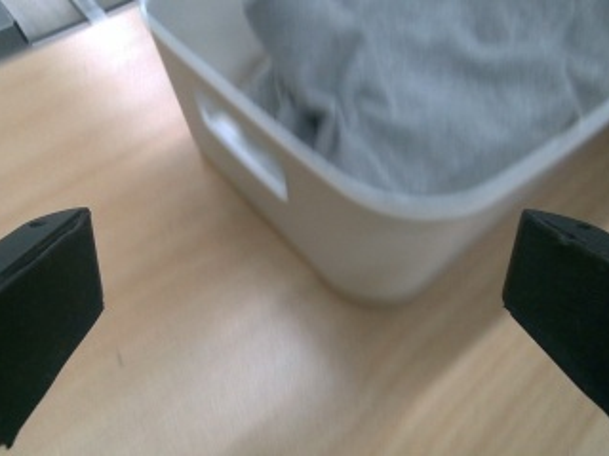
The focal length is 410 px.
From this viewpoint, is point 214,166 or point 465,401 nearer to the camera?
point 465,401

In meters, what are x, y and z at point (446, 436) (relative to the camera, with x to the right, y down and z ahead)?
(0.061, 0.090, 0.182)

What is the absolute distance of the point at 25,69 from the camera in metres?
0.33

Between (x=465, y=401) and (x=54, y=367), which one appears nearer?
(x=54, y=367)

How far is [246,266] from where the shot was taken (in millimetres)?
226

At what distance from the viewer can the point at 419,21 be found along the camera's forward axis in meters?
0.25

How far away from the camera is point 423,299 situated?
21.5 cm

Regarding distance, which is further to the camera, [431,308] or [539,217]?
[431,308]

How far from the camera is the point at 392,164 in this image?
0.21 meters

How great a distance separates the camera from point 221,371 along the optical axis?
0.20 meters

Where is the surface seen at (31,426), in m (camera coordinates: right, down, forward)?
(-0.127, 0.093, 0.183)

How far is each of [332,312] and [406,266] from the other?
0.184ft

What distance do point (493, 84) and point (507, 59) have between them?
0.02 m

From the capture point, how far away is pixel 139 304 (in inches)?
8.43

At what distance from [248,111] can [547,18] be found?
0.20 meters

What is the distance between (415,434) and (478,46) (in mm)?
210

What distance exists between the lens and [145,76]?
316 mm

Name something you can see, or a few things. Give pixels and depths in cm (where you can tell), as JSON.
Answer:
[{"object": "slot handle", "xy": [244, 147]}, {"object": "white plastic bin", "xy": [368, 236], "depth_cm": 14.9}]
